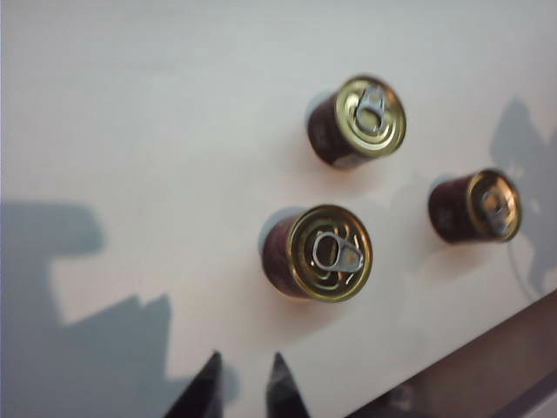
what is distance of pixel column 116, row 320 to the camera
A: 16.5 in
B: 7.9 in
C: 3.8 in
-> B
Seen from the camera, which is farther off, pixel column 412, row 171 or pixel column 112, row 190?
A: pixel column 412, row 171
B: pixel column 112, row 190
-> A
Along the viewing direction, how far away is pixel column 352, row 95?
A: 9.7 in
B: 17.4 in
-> A
